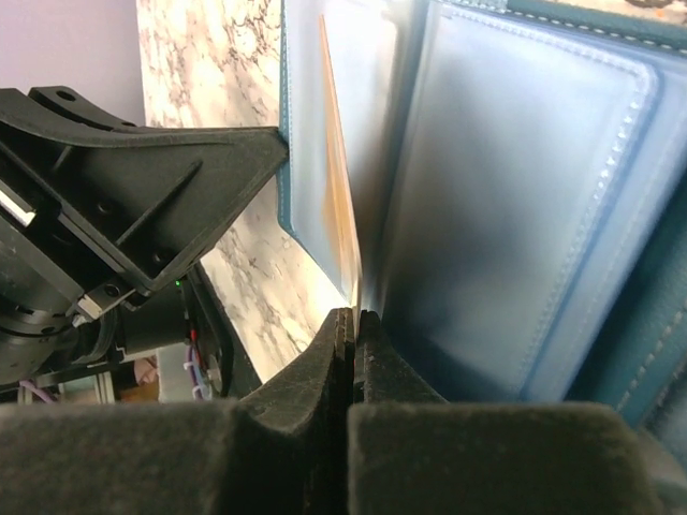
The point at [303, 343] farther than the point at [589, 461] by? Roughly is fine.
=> My estimate is 196 mm.
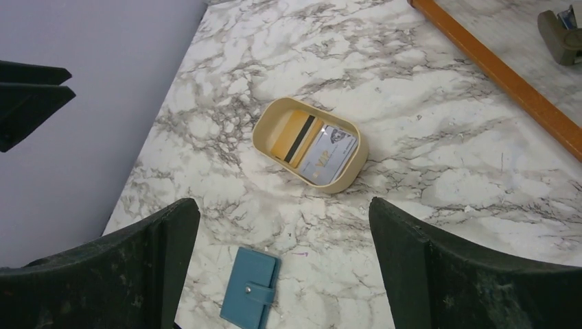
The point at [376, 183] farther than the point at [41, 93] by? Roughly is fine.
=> My estimate is 96 mm.
